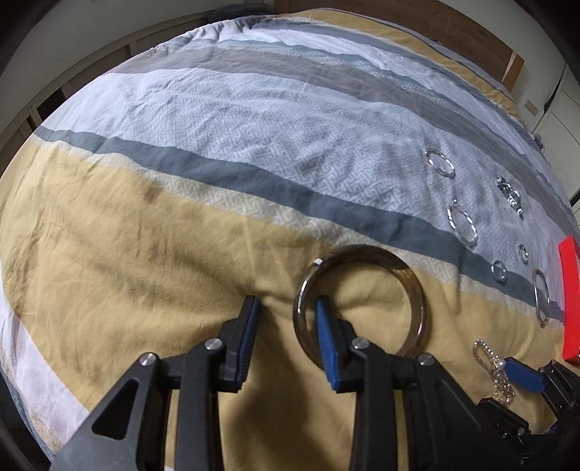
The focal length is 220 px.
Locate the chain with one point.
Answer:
(501,376)

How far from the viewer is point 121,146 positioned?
0.148m

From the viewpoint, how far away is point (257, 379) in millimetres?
92

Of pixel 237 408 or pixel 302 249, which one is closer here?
pixel 237 408

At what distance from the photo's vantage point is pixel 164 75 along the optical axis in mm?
230

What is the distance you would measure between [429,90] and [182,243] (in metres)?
0.523

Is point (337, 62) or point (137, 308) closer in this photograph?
point (137, 308)

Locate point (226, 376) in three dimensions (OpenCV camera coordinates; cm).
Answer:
(-2.1, 4.5, 6.5)

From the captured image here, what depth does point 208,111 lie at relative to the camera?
178 millimetres

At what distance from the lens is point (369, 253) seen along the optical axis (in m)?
0.119

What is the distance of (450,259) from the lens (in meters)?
0.125

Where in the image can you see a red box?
(569,289)

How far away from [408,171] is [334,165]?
6.7 cm

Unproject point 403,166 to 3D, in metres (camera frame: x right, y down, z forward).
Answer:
(0.098, -0.065, 0.161)

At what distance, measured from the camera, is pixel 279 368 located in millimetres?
95

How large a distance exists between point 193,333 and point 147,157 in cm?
13.9

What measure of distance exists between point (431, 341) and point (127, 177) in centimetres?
23.1

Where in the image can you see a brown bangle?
(417, 289)

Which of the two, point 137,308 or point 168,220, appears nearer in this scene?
point 137,308

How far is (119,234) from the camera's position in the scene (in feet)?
0.370
